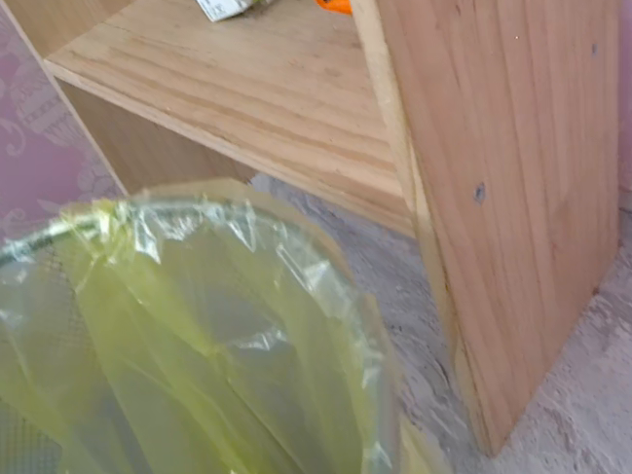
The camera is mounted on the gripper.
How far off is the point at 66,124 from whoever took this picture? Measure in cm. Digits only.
77
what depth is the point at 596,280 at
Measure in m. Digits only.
0.50
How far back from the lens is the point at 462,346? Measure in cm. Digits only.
36
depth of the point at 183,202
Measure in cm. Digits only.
28
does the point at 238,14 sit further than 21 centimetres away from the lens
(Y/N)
Y
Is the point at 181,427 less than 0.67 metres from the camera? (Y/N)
Y
